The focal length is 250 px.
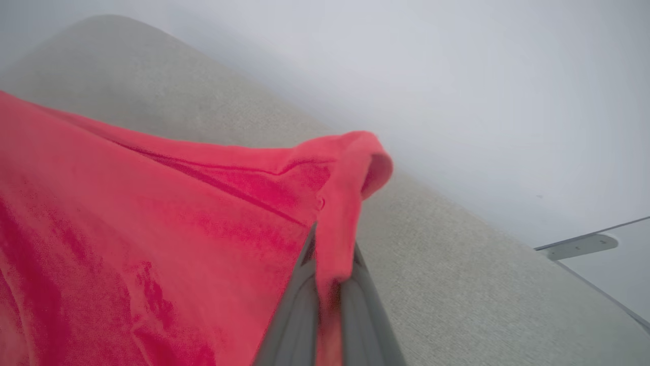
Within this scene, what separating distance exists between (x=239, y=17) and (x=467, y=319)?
0.577 m

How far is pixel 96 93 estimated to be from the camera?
1.244 feet

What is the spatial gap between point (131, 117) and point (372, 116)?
0.389 m

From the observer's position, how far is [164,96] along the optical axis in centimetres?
38.2

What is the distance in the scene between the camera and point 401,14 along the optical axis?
12.31 inches

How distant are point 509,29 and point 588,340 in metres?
0.367

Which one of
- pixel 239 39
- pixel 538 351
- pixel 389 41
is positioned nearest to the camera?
pixel 538 351

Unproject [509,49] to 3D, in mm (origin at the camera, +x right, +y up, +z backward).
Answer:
(211, 149, -280)

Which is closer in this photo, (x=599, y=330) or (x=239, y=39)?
(x=599, y=330)

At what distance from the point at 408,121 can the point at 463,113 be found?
90 mm

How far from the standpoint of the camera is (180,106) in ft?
1.226

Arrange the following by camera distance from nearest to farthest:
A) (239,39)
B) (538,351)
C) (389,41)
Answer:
(538,351)
(389,41)
(239,39)

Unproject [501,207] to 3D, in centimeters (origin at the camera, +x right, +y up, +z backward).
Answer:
(34.2, -5.1, -48.1)

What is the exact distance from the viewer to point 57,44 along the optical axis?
45.1 centimetres

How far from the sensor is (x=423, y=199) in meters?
0.335

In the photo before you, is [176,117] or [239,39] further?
[239,39]

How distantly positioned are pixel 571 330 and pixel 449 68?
0.351m

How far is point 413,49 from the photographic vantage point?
1.115 feet

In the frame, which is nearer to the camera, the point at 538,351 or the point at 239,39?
the point at 538,351

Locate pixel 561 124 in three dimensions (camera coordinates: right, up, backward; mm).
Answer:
(304, 72, -313)

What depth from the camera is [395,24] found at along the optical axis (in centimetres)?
32.6

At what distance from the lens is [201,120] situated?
14.31 inches

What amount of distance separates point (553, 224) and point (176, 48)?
29.86 inches
